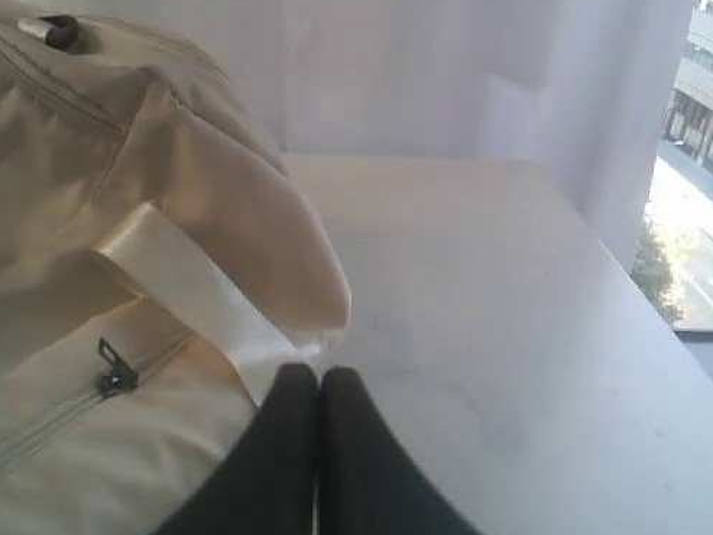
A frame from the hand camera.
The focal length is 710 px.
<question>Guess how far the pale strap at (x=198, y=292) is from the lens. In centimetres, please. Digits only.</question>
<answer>33.3</answer>
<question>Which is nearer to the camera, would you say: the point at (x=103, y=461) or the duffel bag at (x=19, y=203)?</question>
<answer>point at (x=103, y=461)</answer>
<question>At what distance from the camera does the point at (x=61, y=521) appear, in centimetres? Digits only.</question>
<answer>25.2</answer>
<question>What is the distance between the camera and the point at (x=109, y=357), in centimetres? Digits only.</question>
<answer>30.8</answer>
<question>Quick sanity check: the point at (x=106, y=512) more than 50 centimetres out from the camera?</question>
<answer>No.</answer>
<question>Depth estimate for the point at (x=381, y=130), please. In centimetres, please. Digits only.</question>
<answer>70.0</answer>
